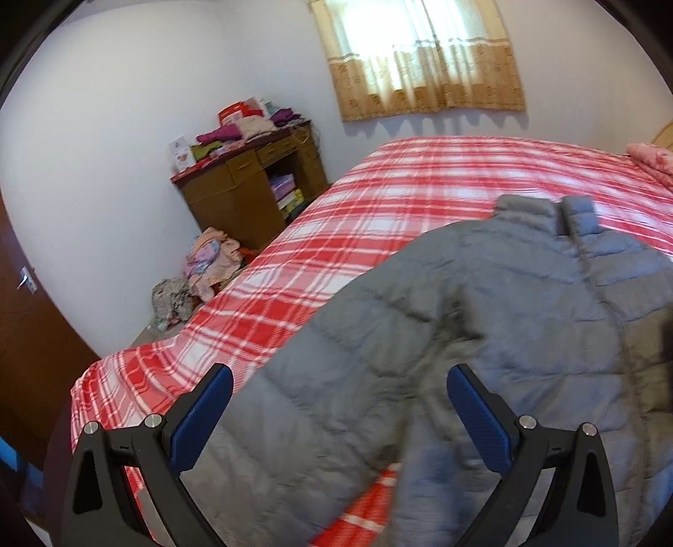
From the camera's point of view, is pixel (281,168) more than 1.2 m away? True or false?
true
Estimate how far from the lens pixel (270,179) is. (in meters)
1.906 m
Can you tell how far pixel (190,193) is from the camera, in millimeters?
1569 mm
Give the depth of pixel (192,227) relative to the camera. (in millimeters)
1746 mm
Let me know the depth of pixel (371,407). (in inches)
7.6 in
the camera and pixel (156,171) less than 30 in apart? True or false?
false
